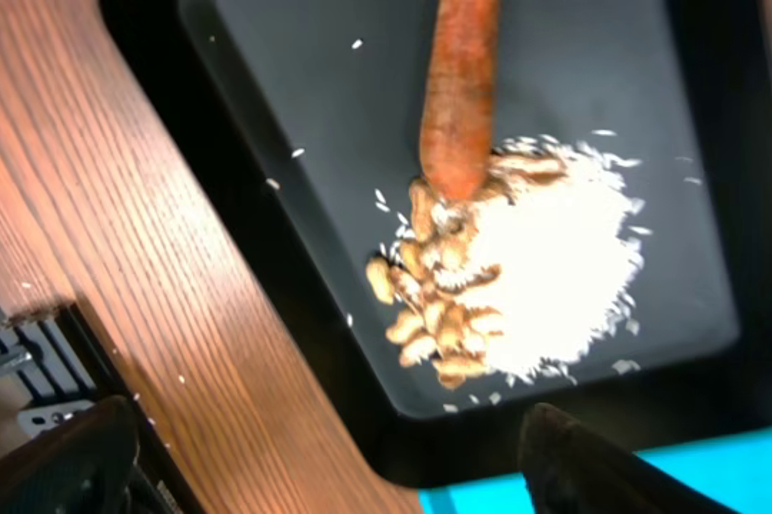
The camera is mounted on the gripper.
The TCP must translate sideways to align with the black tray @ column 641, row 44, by 11.3 centimeters right.
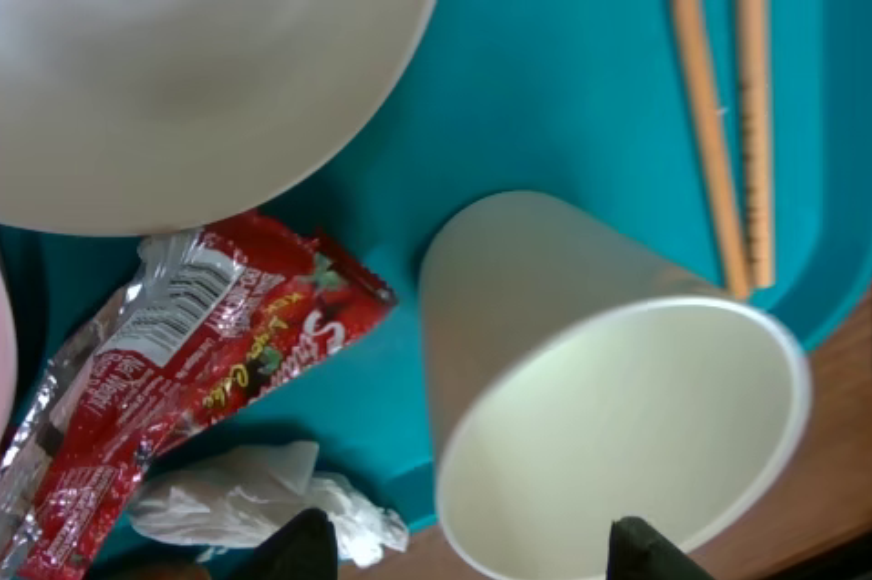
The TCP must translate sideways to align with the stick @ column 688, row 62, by 6.0 centimeters right.
